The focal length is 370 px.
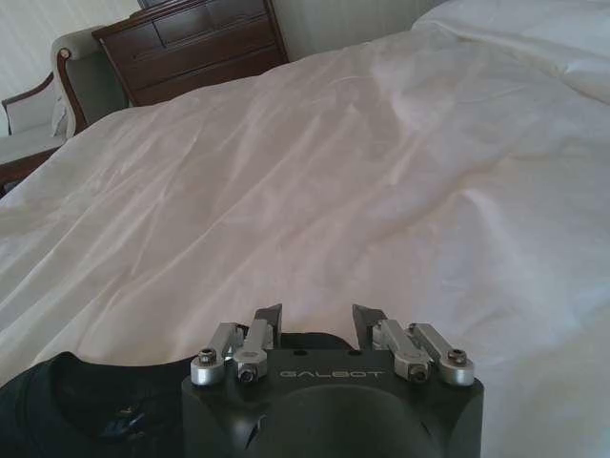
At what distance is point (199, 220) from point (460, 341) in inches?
13.45

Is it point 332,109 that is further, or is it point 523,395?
point 332,109

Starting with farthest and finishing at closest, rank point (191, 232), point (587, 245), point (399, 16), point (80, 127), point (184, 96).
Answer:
point (399, 16)
point (80, 127)
point (184, 96)
point (191, 232)
point (587, 245)

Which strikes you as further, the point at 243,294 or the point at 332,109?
the point at 332,109

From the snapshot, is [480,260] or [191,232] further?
[191,232]

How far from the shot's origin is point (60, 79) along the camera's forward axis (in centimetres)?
223.0

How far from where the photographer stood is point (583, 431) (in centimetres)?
19.7

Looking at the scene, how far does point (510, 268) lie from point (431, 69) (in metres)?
0.49

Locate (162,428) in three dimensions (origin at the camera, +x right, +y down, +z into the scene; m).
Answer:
(-0.096, 0.137, 0.257)

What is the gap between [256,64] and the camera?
2469 mm

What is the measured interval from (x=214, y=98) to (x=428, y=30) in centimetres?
59.5

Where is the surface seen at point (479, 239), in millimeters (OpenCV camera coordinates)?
(153, 7, 319)

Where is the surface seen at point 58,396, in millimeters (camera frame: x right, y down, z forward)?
(-194, 131, 295)

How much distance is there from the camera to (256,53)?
2433mm

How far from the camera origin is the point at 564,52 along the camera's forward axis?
1.874 ft

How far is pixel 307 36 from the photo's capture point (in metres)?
2.81

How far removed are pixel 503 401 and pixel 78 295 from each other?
418 mm

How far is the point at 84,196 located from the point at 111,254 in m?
0.32

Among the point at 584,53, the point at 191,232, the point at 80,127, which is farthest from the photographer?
the point at 80,127

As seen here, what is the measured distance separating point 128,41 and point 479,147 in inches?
102.24

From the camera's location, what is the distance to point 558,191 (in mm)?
334

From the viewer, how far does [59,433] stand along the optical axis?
0.893ft

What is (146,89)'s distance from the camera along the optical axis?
8.313ft
